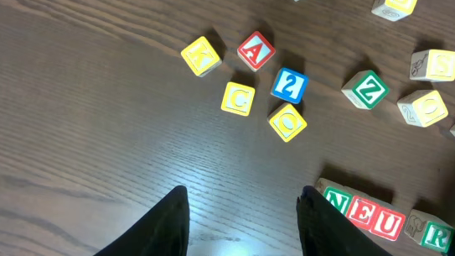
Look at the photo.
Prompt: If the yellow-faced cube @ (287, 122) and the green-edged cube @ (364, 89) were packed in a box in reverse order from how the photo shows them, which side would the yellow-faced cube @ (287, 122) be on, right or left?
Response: Right

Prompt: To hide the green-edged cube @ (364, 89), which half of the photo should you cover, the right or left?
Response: Right

